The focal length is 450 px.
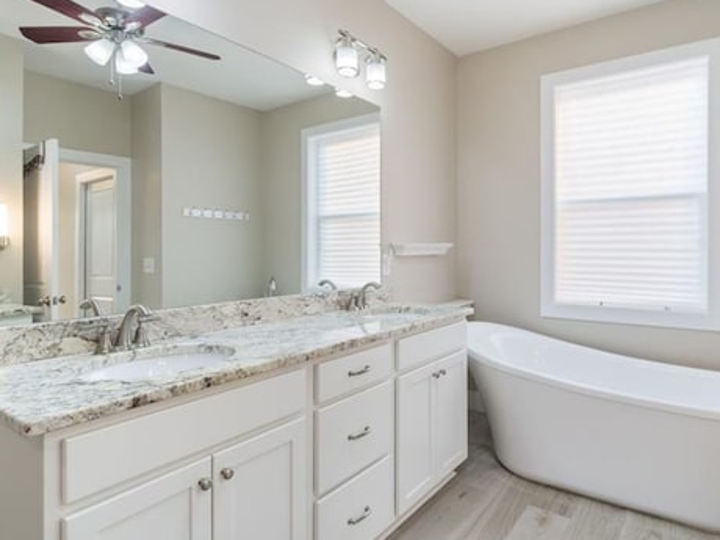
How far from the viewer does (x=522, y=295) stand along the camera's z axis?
3.10 metres

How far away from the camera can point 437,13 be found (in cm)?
275

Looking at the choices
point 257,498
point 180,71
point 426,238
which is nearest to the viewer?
point 257,498

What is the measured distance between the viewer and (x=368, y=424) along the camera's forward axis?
173cm

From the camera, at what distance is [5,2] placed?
135cm

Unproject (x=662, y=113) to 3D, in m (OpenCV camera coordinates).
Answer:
(1.83, -0.95, 2.48)

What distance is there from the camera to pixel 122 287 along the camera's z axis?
166cm

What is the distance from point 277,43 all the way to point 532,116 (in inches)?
72.4

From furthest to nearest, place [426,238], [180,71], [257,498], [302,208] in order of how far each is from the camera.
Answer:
[426,238] → [302,208] → [180,71] → [257,498]

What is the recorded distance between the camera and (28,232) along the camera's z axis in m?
1.45

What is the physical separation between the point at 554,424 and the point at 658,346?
0.94 meters

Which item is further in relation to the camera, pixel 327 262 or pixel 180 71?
pixel 327 262

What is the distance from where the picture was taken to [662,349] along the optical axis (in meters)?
2.54

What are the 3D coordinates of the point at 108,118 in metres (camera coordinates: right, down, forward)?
(-0.84, -0.52, 1.62)

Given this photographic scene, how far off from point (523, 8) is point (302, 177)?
5.79 ft

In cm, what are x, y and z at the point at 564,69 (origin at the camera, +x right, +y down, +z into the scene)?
(138, -135, 284)

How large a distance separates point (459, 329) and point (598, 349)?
1.13 m

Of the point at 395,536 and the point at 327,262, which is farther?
the point at 327,262

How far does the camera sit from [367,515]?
5.69ft

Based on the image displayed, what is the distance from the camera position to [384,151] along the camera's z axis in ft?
8.78

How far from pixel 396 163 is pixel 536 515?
2041 mm

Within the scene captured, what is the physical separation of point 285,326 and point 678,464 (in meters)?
1.83

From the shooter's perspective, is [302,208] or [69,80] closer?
[69,80]
